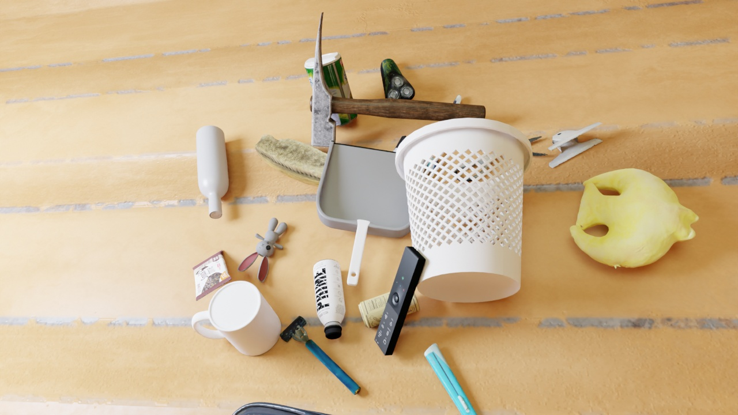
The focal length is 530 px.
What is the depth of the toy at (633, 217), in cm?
74.3
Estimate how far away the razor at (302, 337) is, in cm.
72.7
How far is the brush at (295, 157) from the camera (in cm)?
93.4
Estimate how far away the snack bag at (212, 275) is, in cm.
79.5
